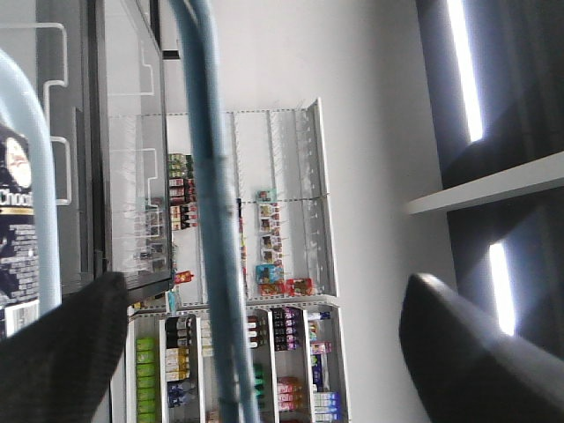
The darker blue handle at (211, 221) — depth?
Answer: about 10.3 centimetres
How far would I have to move to get from the point at (90, 162) to the darker blue handle at (211, 221) in a straight line?
Answer: about 79.0 centimetres
Looking at this photo, is the basket at (45, 221) farther from the camera than the point at (94, 122)?
Answer: no
How much farther from the viewer is the point at (95, 179) than the point at (500, 402)?
Answer: about 76.0 centimetres
